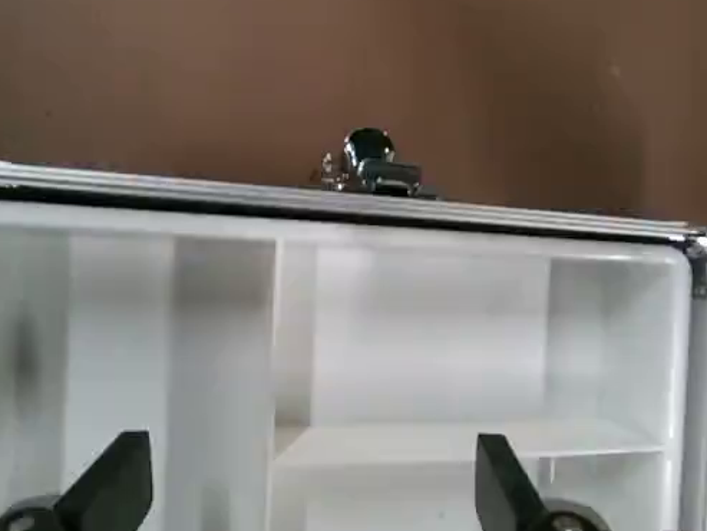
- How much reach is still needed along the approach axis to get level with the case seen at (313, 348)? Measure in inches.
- 1.8 inches
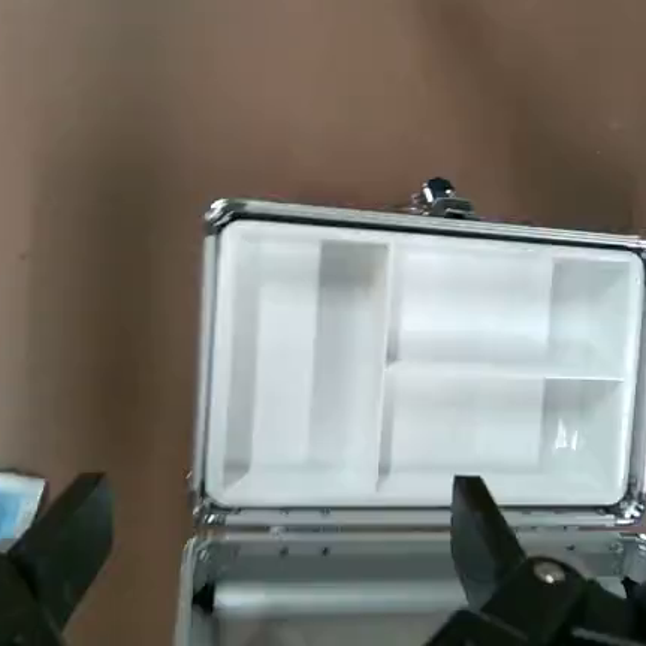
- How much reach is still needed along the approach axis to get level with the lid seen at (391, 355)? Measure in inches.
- 7.1 inches
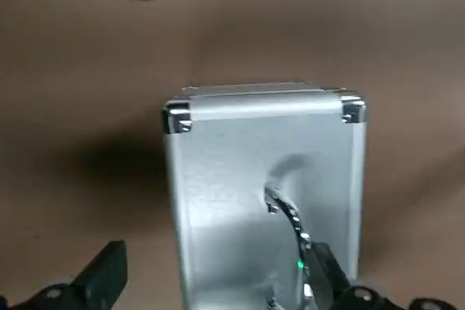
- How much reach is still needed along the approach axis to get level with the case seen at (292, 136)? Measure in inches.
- 3.5 inches
